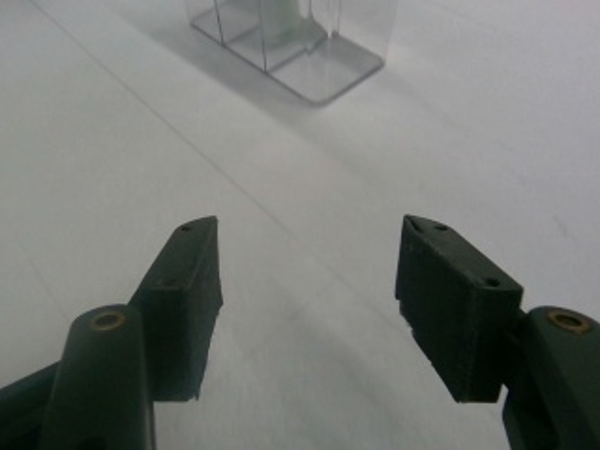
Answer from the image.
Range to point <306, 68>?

21.1 centimeters

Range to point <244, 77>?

23.8 centimeters

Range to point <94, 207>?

18.6 centimeters

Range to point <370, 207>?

18.6 centimeters

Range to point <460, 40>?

25.7 centimeters

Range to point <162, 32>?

26.7 centimeters

